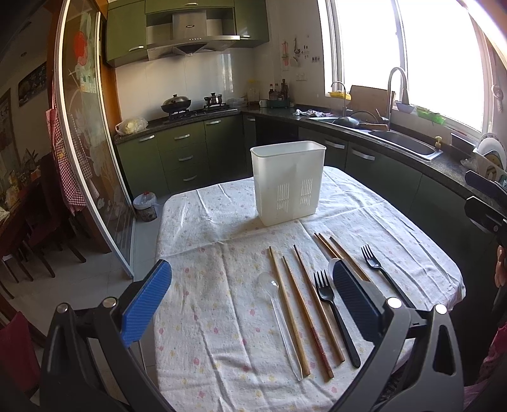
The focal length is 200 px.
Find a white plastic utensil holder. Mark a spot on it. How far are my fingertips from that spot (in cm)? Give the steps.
Where the fingertips would meet: pixel (251, 258), depth ≈ 13.1 cm
White plastic utensil holder: pixel (288, 182), depth ≈ 37.0 cm
Ahead = object depth − fingertip depth = 37.0 − 13.1 = 23.9 cm
Right of the fingertips ≈ 7.2 cm
Down from the fingertips ≈ -8.3 cm
Distance = √(ahead² + right² + down²) = √(23.9² + 7.2² + (-8.3)²) = 26.3 cm
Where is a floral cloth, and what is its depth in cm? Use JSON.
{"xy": [221, 332], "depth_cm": 23.0}
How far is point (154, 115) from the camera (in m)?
1.893
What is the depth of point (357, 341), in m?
0.193
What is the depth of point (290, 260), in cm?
33.7
